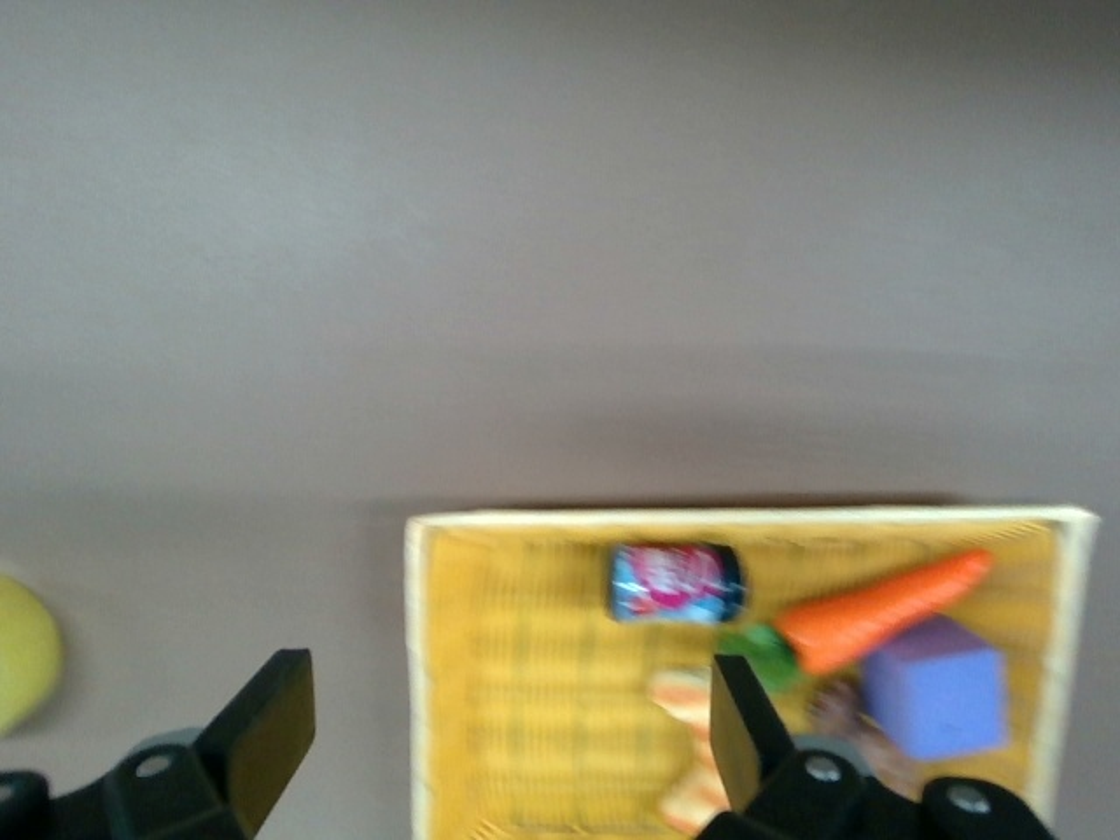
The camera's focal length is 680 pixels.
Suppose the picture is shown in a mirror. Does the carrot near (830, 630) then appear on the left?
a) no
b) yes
b
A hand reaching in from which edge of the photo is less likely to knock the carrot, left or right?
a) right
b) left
b
